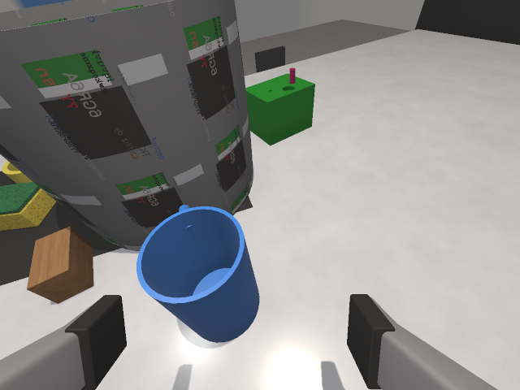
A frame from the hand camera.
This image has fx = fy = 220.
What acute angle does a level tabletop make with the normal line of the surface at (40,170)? 1 degree
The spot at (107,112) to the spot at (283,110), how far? 27.7 centimetres
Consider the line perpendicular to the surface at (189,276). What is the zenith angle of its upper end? 90 degrees
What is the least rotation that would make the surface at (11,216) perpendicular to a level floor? 1 degree
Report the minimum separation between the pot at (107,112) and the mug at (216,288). 0.8 centimetres
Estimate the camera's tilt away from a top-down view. 44 degrees
